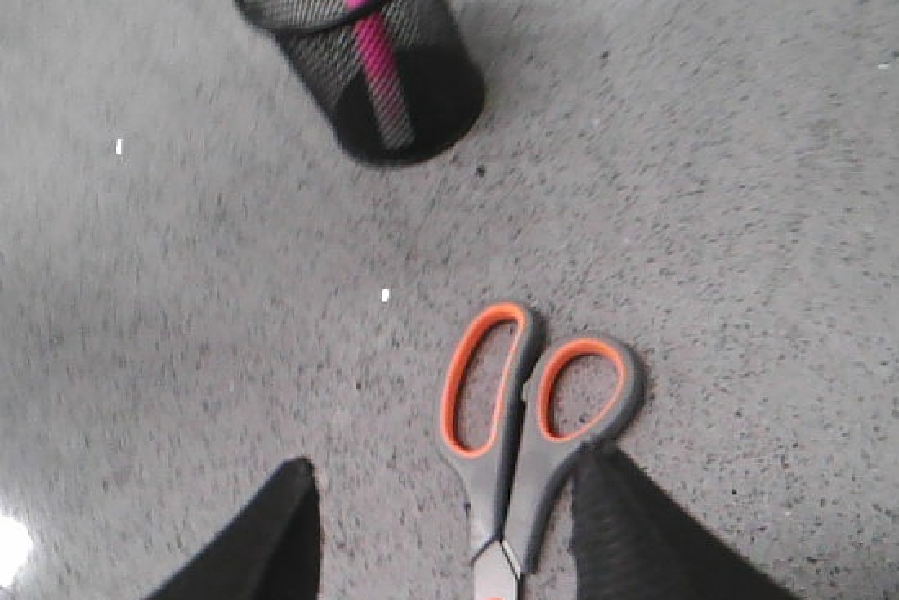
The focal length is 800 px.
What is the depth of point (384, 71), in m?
0.343
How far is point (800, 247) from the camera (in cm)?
30.8
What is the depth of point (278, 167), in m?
0.415
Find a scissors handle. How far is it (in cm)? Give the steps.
Position in the image: (548, 450)
Edges: (508, 507), (617, 340)
Size in pixels = √((617 − 508)² + (507 − 340)²) = 199 px
Physical size ≈ 7.4 cm
Distance from the camera = focal length × physical size / size in pixels = 800 × 7.4 / 199 = 29.7 cm
